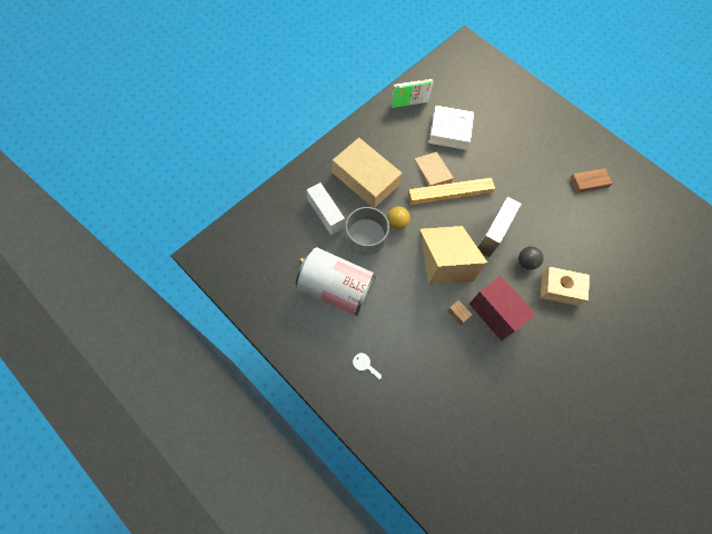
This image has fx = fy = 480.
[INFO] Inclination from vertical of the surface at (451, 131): 89°
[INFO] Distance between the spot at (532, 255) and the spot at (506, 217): 8 cm
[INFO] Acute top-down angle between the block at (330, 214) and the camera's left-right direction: 58°
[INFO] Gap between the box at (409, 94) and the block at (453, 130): 3 cm
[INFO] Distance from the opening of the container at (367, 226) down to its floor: 4 cm
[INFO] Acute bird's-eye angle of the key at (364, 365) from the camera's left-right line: 49°
